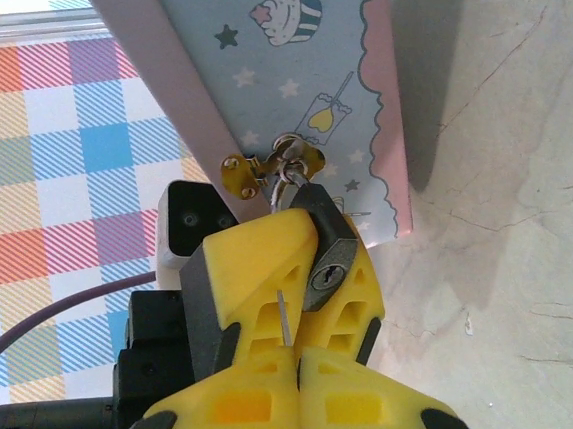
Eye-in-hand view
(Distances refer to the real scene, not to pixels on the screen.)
* **Euclidean the spot at pixel (223, 194)–the spot at pixel (364, 312):** 65 millimeters
* **the spot at pixel (518, 224) depth value:** 139 millimeters
* **direct distance the spot at pixel (144, 100)–the spot at pixel (49, 340):** 469 millimeters
